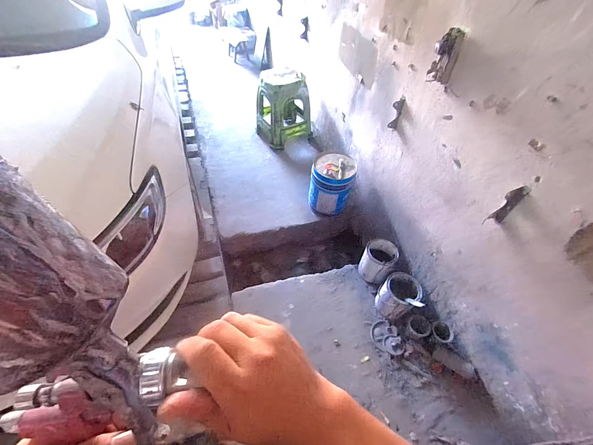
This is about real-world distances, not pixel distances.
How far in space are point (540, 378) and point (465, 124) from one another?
3.204ft

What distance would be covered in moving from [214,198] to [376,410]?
63.86 inches

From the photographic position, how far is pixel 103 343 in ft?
0.605

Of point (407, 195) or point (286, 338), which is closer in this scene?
point (286, 338)

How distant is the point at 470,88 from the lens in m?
0.979

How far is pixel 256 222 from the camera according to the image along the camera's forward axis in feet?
6.302

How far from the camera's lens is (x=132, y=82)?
1.105 meters

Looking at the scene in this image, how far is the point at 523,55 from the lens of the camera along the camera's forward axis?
31.36 inches

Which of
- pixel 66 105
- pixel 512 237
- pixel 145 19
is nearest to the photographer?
pixel 512 237

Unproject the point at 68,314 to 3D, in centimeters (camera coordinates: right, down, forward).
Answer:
(-12.1, 4.9, 14.8)

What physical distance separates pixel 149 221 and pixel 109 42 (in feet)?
3.015

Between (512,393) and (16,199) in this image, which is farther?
(512,393)

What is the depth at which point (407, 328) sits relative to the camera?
140.3cm

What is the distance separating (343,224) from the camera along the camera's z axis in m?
1.948

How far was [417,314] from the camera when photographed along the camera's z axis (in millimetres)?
1379

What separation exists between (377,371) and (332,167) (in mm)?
1126

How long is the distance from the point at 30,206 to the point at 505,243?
4.096 feet

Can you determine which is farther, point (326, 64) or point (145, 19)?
point (326, 64)

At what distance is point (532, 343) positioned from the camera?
103.3 centimetres

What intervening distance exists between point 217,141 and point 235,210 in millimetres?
889

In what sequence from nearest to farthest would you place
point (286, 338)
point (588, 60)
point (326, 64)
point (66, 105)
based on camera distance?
point (286, 338) < point (588, 60) < point (66, 105) < point (326, 64)

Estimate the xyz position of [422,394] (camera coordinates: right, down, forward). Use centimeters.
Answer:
(57.9, 78.9, 128.3)

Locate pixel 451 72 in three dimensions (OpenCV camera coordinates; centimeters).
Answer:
(57.3, -55.2, 103.1)
